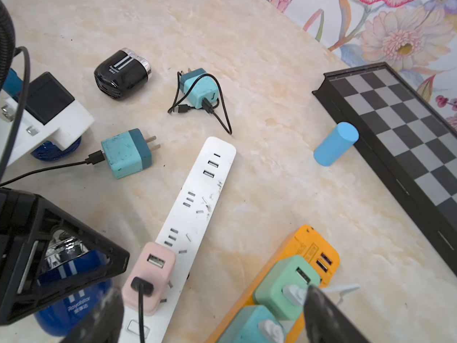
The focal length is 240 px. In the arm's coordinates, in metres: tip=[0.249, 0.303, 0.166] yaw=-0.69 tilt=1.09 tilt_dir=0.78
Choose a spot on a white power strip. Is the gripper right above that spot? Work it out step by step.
White power strip: pixel (182, 234)
Spot straight below the gripper: (181, 330)
Gap right in the picture ~ -0.009 m
Gap up in the picture ~ 0.070 m
Picture right, in the arm's axes = (cos(yaw), sin(yaw)) = (cos(-0.69), sin(-0.69)) = (0.771, -0.637)
Picture up, in the arm's axes = (-sin(yaw), cos(yaw)) = (0.637, 0.771)
Move = gap right * picture right + gap up * picture up = -0.009 * (0.771, -0.637) + 0.070 * (0.637, 0.771) = (0.038, 0.060) m
Goal = tip + move = (0.249, 0.303) + (0.038, 0.060) = (0.287, 0.363) m
Distance to move = sqrt(0.038**2 + 0.060**2) = 0.071 m
Lined up (within 0.02 m)? 0.071 >= 0.02, so no
